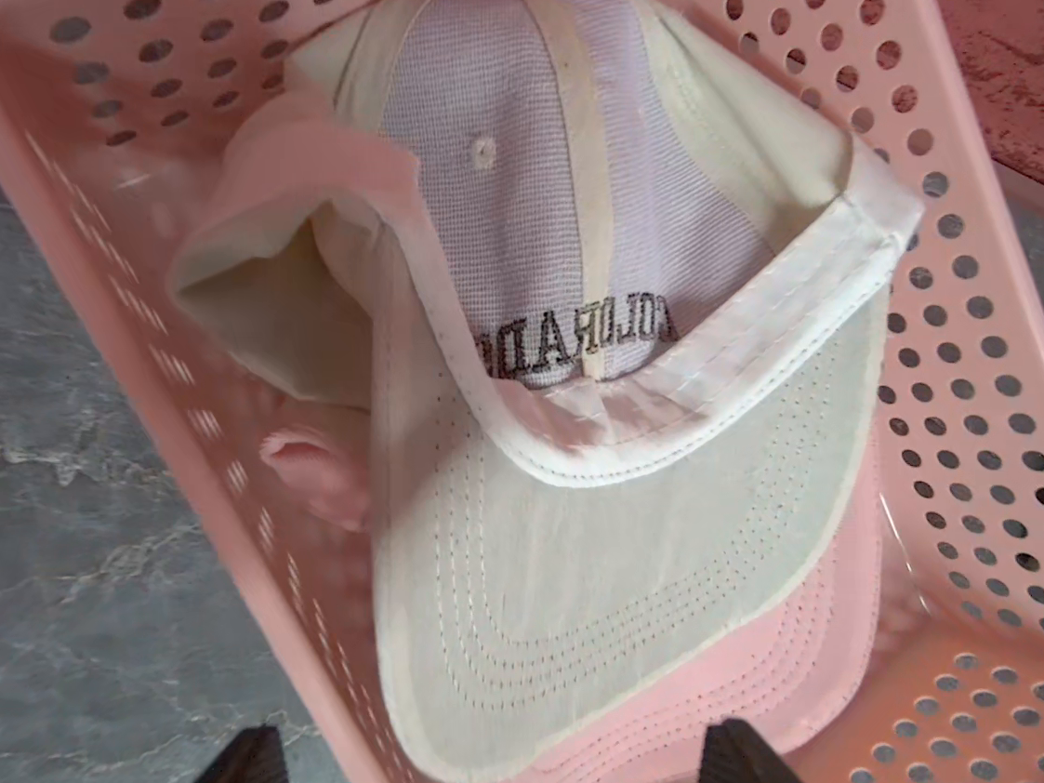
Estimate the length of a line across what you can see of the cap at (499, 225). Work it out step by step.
True span ≈ 22.1 cm
Endpoints: (360, 12), (755, 618)
Span in the image = √((755 - 360)² + (618 - 12)²) = 723 px
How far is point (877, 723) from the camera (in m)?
0.27
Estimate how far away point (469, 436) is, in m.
0.13
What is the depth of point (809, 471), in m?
0.21
